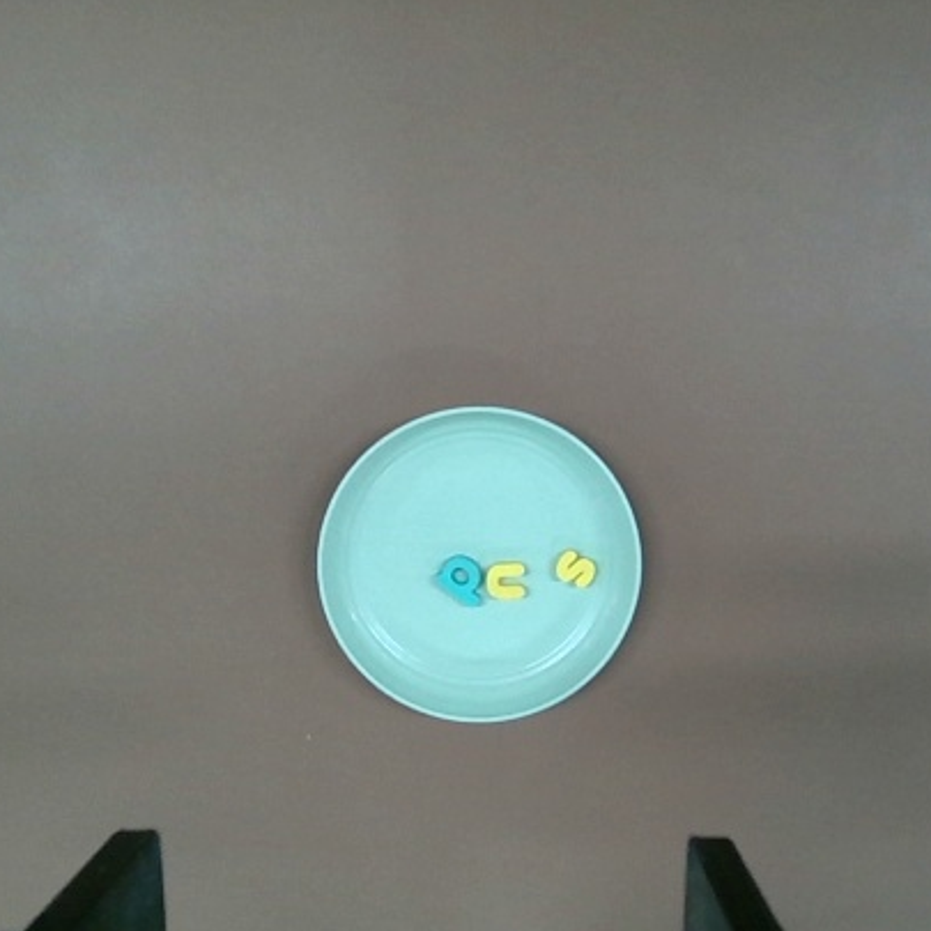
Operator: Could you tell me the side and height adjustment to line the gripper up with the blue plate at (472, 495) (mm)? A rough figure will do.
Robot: Correction is 3 mm to the right and 37 mm up.
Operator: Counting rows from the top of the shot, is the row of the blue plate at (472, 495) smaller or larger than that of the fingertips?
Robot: The row number is smaller for the blue plate at (472, 495).
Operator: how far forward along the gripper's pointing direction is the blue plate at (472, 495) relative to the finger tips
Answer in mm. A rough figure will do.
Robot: That'd be 400 mm.
